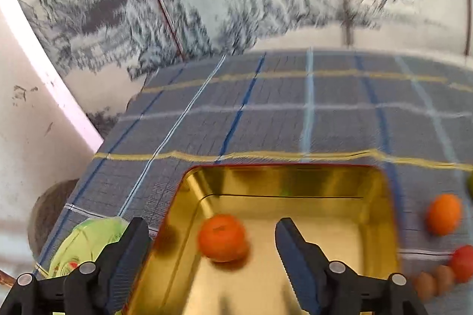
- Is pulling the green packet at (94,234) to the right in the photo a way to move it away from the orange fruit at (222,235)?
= no
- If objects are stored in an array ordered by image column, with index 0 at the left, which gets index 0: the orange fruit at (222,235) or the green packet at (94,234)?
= the green packet
